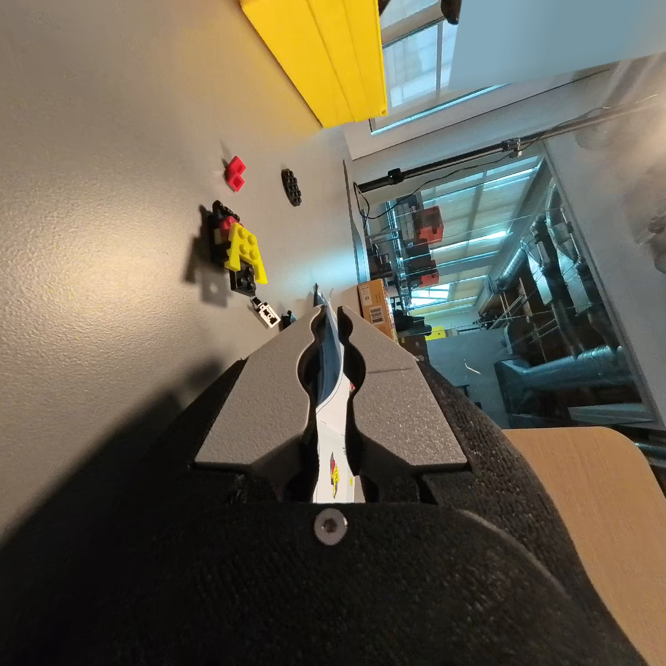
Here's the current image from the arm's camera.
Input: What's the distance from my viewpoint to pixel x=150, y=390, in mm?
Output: 94 mm
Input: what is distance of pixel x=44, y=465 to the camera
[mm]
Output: 66 mm
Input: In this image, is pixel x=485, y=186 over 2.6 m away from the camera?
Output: yes
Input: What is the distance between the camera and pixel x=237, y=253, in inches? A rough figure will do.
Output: 5 in
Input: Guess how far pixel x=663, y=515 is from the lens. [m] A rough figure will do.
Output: 0.38 m
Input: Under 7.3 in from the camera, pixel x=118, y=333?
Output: yes
